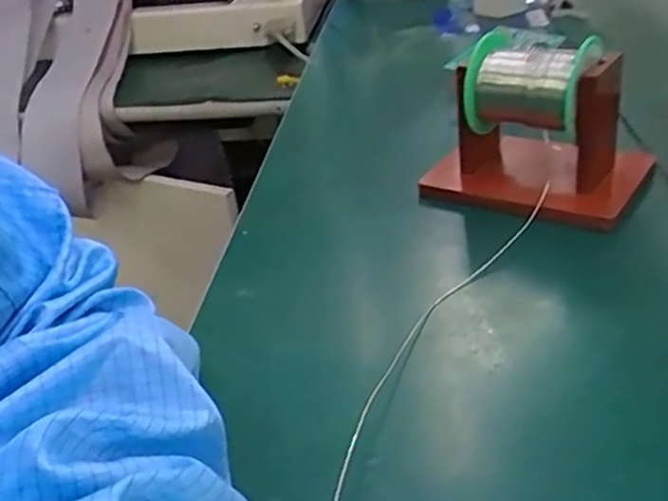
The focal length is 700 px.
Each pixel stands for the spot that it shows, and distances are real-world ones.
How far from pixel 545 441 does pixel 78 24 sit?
92.3 cm

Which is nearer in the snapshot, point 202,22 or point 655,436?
point 655,436

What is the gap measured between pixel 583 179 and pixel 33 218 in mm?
388

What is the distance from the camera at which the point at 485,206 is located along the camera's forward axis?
0.480 meters

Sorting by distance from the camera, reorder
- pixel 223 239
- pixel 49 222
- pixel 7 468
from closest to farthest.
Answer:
1. pixel 7 468
2. pixel 49 222
3. pixel 223 239

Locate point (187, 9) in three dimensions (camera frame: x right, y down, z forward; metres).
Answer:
(-0.235, -0.387, 1.122)

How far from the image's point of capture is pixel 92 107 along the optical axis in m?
0.986

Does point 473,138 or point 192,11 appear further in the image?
point 192,11

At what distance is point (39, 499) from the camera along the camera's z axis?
20.9 centimetres

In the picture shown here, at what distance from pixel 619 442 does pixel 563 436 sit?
0.038 metres

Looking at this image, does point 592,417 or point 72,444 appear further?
point 592,417

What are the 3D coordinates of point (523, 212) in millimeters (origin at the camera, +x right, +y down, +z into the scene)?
(125, -25, 462)

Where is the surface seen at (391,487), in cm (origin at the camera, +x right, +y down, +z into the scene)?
(4.8, 19.6, 57.9)

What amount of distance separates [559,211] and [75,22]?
0.902 m

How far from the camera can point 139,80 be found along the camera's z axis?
46.39 inches

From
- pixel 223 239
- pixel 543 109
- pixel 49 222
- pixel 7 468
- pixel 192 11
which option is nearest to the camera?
pixel 7 468

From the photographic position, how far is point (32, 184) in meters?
0.312

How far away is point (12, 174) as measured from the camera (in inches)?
12.26

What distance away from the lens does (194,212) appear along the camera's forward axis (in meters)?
0.968

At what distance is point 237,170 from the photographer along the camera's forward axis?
1133 millimetres

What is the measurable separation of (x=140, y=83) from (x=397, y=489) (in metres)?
0.853

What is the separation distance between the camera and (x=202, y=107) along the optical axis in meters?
0.936

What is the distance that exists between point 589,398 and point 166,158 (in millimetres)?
786
